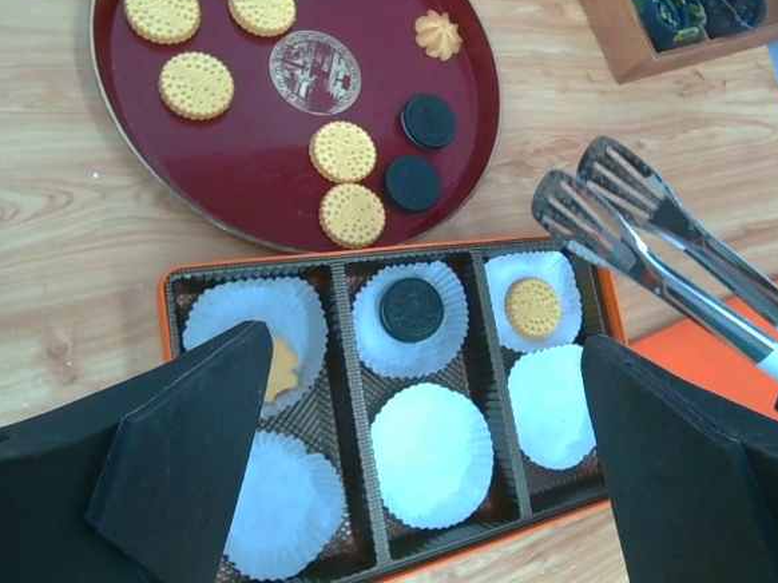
<question>From the viewpoint of someone standing in front of the camera but facing away from the lens, on which side, right or left, does the black cookie at (409, 301) sit relative to the golden cookie at (162, 4)?</question>
<answer>right</answer>
<question>If the black cookie at (409, 301) should be pushed toward the golden cookie at (162, 4), do the fingers go on its left or right side in the camera image?</question>
<answer>right</answer>
<question>Reading the photo row by row from the bottom, which of the black cookie at (409, 301) or the golden cookie at (162, 4) would you reach first?</question>
<answer>the black cookie</answer>
